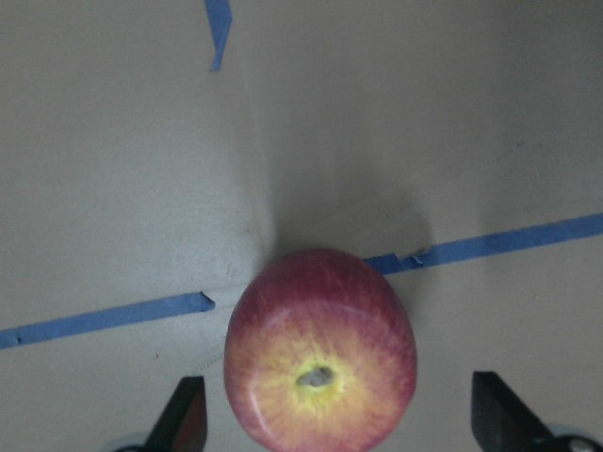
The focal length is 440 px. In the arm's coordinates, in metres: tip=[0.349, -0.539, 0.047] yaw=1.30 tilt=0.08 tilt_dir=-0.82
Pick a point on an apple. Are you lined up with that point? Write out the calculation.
Apple: pixel (321, 352)
Spot straight below the gripper: (335, 383)
Error right in the picture ≈ -0.005 m
Error up in the picture ≈ 0.019 m
Picture right, in the arm's axes = (cos(yaw), sin(yaw)) = (cos(1.30), sin(1.30)) = (0.267, 0.964)
Picture up, in the arm's axes = (-sin(yaw), cos(yaw)) = (-0.964, 0.267)
Move = error right · picture right + error up · picture up = -0.005 · (0.267, 0.964) + 0.019 · (-0.964, 0.267) = (-0.020, 0.000) m
New position = tip + move = (0.349, -0.539) + (-0.020, 0.000) = (0.329, -0.539) m
Length of the move = √((-0.020)² + 0.000²) = 0.02000 m
Lined up (within 0.02 m)? 0.02000 ≥ 0.02, so no
